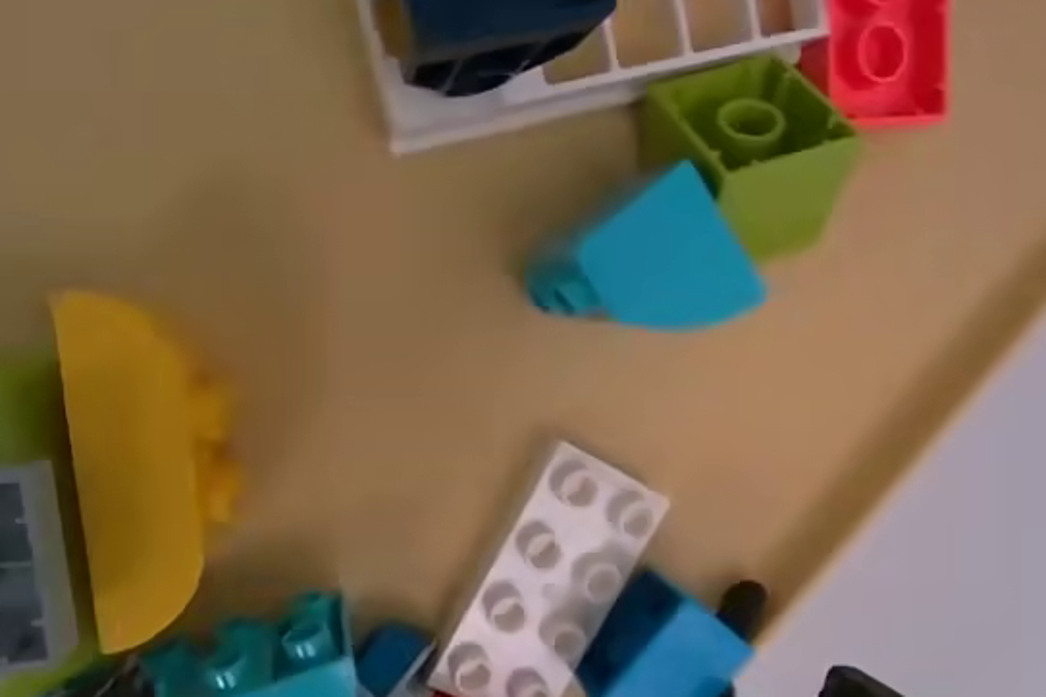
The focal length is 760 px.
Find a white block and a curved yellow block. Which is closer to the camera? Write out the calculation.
White block: at (548, 584), depth ~ 17.3 cm
Curved yellow block: at (137, 466), depth ~ 12.9 cm
Comparison: 12.9 < 17.3
Closer: curved yellow block
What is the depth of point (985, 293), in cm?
19.5
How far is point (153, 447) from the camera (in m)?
0.130
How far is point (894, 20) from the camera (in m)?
0.166
